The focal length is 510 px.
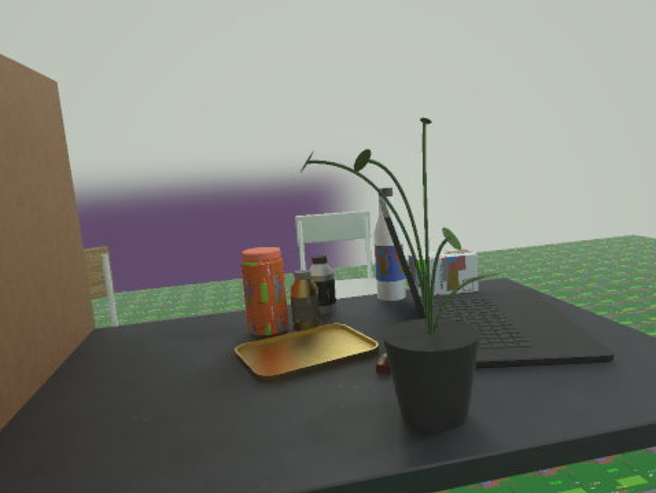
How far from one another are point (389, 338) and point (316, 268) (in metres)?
0.452

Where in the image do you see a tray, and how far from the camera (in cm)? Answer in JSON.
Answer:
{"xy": [303, 352], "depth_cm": 78.4}

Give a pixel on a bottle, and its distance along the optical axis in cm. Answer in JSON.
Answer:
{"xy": [387, 256], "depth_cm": 102.9}

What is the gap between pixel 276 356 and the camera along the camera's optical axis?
77.7 cm

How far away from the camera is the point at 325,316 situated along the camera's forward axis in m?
0.971

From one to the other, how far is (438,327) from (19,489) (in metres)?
0.450

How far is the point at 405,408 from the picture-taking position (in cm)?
54.3

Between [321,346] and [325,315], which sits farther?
[325,315]

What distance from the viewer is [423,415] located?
528 millimetres

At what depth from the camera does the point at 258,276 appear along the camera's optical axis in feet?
2.807

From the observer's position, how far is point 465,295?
98.9cm

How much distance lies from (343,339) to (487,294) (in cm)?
33.7

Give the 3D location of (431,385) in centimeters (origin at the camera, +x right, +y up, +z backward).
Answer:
(10.6, -14.2, -51.3)

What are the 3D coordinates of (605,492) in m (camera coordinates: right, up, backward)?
(0.911, -0.806, -1.623)

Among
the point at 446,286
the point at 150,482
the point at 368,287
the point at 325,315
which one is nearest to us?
the point at 150,482

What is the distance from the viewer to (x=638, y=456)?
179.2 cm

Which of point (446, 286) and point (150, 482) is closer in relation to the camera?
point (150, 482)

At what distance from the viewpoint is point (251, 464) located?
0.501m

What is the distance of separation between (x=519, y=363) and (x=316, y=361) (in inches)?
11.16
